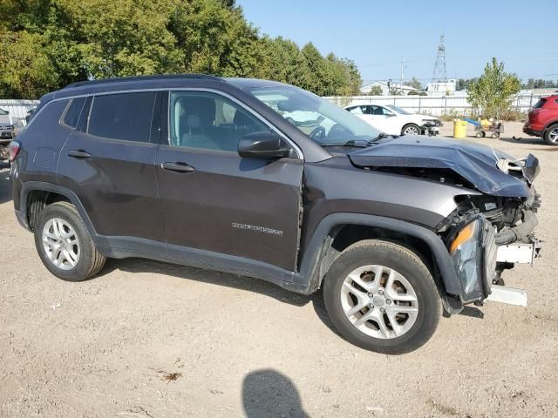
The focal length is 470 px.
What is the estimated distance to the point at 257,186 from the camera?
3.38 meters

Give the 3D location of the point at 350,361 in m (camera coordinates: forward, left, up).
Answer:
(3.25, -0.49, -1.05)

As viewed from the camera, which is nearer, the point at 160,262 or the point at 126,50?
the point at 160,262

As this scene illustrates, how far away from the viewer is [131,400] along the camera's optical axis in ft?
9.50

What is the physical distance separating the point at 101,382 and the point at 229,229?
134cm

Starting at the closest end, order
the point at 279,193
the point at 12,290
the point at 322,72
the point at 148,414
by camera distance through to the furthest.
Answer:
the point at 148,414 → the point at 279,193 → the point at 12,290 → the point at 322,72

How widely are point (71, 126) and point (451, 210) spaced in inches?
134

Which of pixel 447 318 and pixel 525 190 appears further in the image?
pixel 447 318

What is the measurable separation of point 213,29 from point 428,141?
35855 millimetres

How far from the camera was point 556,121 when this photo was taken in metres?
16.1

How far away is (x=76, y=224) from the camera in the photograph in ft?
14.4

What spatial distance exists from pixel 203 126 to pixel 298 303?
1.69 m

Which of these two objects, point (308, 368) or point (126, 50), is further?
point (126, 50)

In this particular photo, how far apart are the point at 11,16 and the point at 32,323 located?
111 feet

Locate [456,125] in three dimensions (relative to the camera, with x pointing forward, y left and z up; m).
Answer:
(18.95, -7.09, 3.33)

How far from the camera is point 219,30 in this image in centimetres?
3725

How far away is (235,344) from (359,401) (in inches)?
40.9

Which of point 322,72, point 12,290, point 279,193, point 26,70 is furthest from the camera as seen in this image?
point 322,72

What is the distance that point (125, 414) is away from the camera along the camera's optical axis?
9.05ft

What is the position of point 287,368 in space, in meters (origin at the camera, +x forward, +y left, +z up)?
(3.18, -0.06, -1.07)

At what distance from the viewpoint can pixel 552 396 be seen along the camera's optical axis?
283cm

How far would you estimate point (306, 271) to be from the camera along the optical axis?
3.35 meters

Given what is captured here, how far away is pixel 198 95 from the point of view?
373cm
